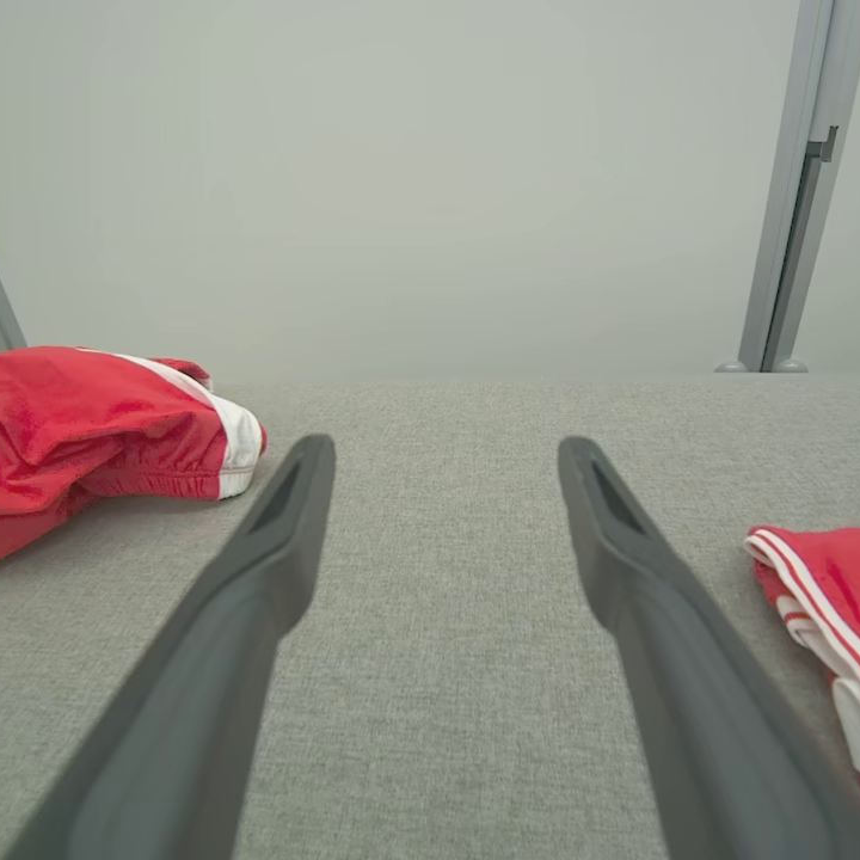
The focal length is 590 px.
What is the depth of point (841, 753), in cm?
17.6
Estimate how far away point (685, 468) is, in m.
0.308
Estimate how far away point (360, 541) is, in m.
0.276
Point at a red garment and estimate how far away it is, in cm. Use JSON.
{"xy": [74, 425], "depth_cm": 26.2}
